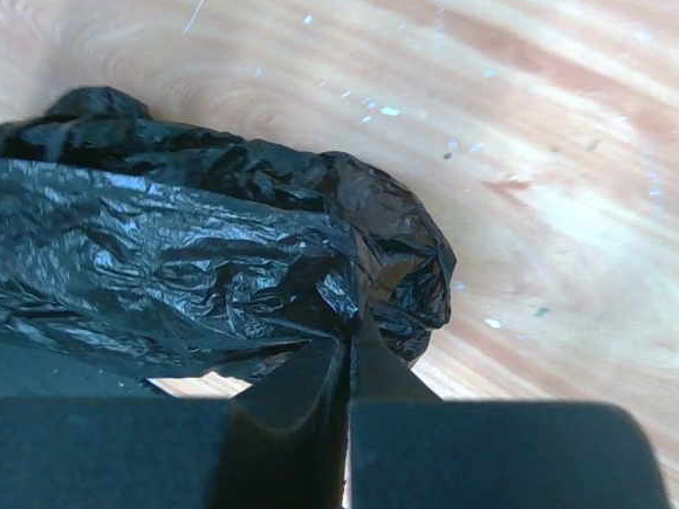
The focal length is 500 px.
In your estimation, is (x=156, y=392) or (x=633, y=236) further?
(x=156, y=392)

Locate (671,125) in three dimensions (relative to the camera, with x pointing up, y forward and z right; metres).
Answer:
(0.062, 0.231, 0.161)

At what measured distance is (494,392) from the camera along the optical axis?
261 millimetres

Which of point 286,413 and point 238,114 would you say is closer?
point 286,413

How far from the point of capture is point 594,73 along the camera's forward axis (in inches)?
9.44

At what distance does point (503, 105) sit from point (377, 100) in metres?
0.067

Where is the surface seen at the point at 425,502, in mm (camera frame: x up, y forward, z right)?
(-15, 29, 5)

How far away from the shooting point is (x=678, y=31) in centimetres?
22.8

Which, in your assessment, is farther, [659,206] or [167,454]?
[659,206]

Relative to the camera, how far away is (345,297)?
13.1cm

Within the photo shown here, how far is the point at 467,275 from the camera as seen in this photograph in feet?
0.861

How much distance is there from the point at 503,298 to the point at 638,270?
6.7 cm

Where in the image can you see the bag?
(139,261)

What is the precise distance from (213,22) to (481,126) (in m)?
0.167

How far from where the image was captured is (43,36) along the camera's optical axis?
1.081ft

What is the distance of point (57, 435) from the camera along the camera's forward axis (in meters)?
0.033

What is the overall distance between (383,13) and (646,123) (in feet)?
0.479

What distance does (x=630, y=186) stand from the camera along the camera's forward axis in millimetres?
238
